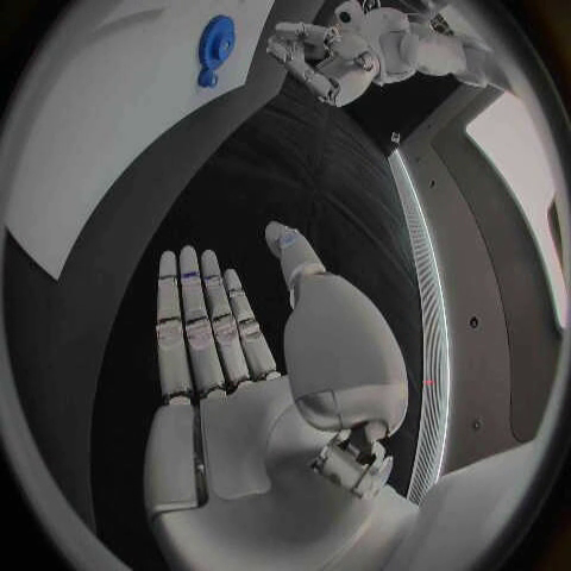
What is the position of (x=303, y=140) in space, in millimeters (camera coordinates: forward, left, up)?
(1092, -187, 936)

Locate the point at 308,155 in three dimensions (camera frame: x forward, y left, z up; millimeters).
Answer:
(1055, -212, 790)

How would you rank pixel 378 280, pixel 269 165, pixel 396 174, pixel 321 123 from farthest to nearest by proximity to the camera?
pixel 396 174 > pixel 321 123 > pixel 378 280 > pixel 269 165

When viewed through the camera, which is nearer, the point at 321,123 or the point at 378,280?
the point at 378,280

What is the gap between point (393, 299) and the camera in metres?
1.087

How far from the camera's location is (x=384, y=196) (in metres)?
1.597

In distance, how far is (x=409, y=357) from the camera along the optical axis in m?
1.039

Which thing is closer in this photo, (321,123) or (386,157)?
(321,123)

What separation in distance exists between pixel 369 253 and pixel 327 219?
409 mm

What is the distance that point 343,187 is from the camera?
1146mm

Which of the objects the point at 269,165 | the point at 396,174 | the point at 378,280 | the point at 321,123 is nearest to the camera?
the point at 269,165

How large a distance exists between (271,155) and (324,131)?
3.176 ft

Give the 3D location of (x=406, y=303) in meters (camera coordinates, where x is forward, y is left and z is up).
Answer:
(1.186, -1.136, -0.139)

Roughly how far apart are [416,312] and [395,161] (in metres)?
2.477

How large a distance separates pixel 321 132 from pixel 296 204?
1.013 meters

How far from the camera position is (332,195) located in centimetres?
104.0

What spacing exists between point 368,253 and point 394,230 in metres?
0.779

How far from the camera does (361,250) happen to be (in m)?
1.028

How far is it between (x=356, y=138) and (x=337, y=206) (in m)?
1.587

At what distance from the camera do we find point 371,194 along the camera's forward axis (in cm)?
139.4

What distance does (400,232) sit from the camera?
1.539 metres

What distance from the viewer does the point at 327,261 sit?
847 millimetres

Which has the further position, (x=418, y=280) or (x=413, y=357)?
(x=418, y=280)
